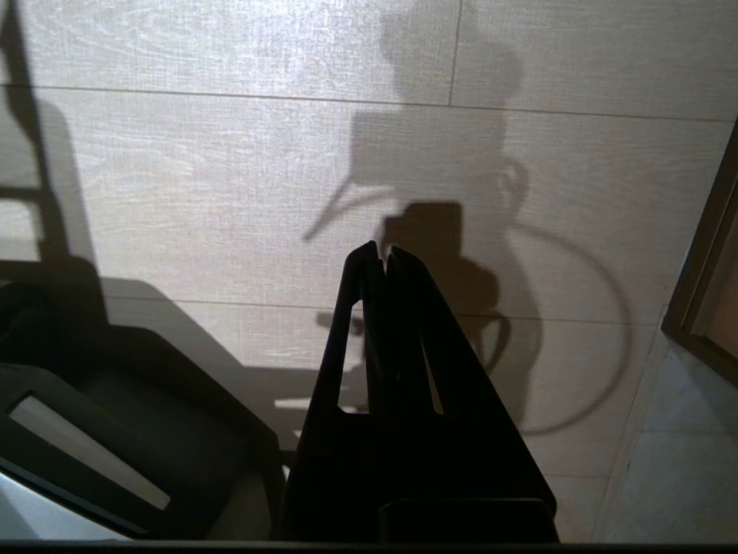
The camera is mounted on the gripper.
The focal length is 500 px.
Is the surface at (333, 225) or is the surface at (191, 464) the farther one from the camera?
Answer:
the surface at (333, 225)
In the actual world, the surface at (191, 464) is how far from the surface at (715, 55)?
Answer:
about 0.539 m
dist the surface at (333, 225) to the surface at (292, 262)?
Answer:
about 0.054 m
